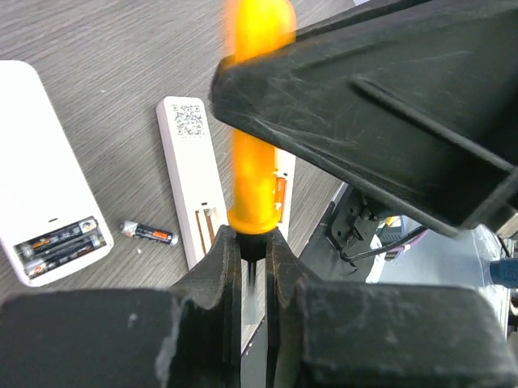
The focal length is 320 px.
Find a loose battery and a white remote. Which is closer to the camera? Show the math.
Loose battery: at (150, 234), depth ≈ 23.4 cm
White remote: at (32, 153), depth ≈ 18.8 cm
Comparison: 18.8 < 23.4
Closer: white remote
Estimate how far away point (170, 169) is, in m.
0.255
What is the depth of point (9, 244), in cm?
17.5
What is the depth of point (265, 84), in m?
0.077
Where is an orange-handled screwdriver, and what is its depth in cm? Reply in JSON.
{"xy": [252, 153], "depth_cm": 9.6}
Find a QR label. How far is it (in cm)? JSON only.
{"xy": [188, 120], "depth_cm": 25.5}
